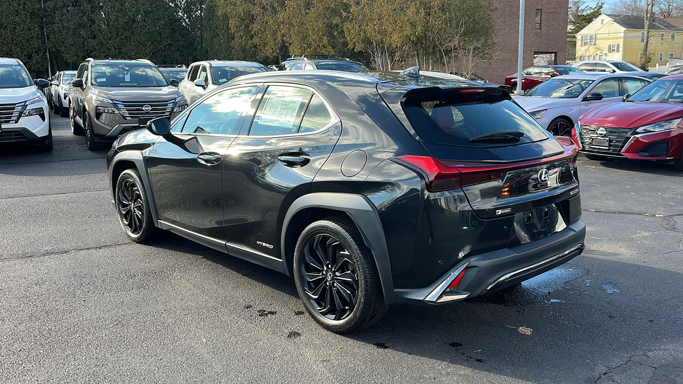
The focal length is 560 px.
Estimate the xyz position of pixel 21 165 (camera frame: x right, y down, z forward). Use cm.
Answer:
(-590, -48, 1041)

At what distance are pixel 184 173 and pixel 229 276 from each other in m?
0.97

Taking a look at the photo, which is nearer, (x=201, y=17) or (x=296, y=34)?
(x=296, y=34)

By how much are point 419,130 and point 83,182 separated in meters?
7.06

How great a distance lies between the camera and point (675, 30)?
7231 cm

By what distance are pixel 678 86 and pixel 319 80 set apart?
8.78 metres

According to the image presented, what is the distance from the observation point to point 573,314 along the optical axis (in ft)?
13.3

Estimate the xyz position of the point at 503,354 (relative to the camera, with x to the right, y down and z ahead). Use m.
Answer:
(1.00, 1.01, 3.49)

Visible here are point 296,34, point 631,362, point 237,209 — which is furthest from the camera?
point 296,34

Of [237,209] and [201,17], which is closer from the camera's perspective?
[237,209]

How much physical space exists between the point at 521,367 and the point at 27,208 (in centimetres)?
645

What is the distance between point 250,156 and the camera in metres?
4.16

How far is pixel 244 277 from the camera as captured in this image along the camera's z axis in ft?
15.8

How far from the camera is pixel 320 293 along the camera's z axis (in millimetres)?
3889

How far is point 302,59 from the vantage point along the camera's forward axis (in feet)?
58.4

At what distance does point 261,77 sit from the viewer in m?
4.54

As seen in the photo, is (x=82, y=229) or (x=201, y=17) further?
(x=201, y=17)

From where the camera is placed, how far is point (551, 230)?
370 centimetres

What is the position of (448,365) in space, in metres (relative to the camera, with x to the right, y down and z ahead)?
(0.64, 1.04, 3.38)

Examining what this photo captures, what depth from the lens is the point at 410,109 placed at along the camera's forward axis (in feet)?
11.7

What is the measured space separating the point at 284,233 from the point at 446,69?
67.8 feet

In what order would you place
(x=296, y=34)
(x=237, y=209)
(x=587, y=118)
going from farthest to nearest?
(x=296, y=34)
(x=587, y=118)
(x=237, y=209)

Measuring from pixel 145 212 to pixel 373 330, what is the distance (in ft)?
9.03
